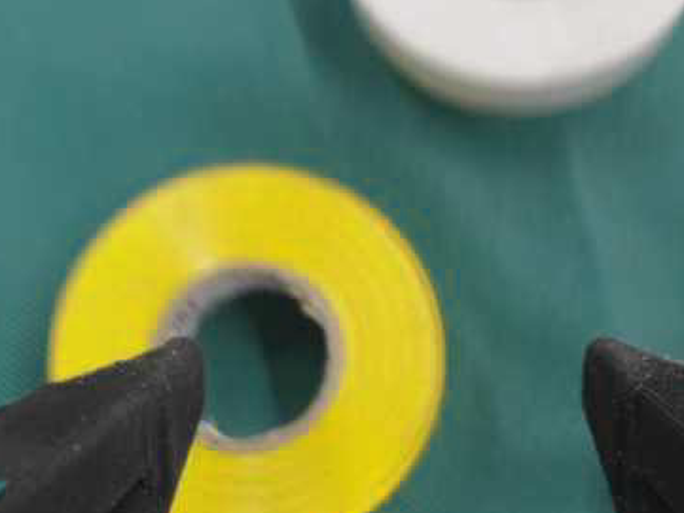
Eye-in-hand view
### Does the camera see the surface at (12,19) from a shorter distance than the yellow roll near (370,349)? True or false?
False

